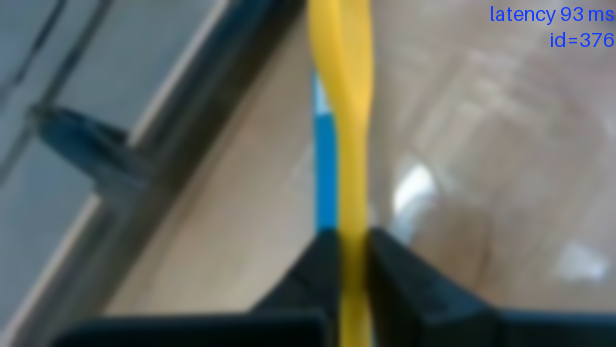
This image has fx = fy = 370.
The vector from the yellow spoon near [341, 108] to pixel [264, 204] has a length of 6.8 cm.
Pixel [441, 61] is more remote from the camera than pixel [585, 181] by 2.4 cm.
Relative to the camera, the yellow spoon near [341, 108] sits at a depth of 10.4 cm.
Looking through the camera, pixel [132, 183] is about 16.2 cm away.
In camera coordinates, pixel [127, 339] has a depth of 3.5 cm.
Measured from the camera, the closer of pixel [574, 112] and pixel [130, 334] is pixel [130, 334].
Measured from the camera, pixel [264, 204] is 15.8 cm away.
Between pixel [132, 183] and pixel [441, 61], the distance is 13.7 cm.
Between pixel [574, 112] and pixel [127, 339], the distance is 14.4 cm.
